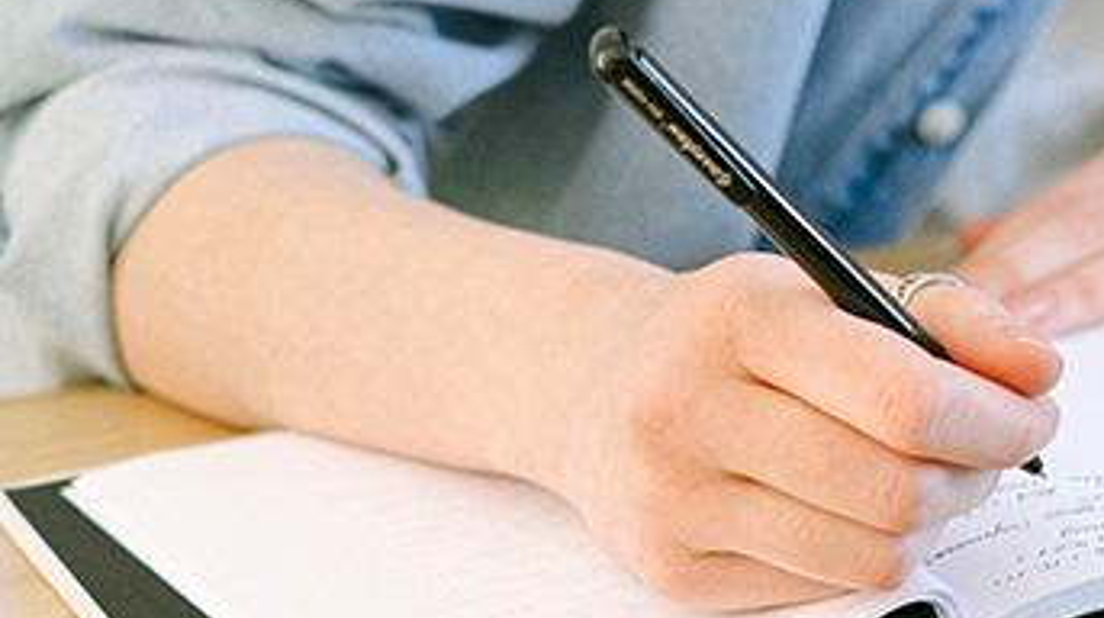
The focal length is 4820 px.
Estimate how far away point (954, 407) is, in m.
0.925
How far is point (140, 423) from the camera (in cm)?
109.1
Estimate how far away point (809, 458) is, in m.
0.931
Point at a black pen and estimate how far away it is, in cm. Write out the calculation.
Location: (751, 188)
Edge pixels: (593, 37), (1041, 468)
Size in the image = sqrt((1041 - 593)**2 + (468 - 37)**2) = 622 px
True size ~ 12.2 cm
Distance from the camera = focal length * true size / size in the image = 4820 * 12.2 / 622 = 94.5 cm
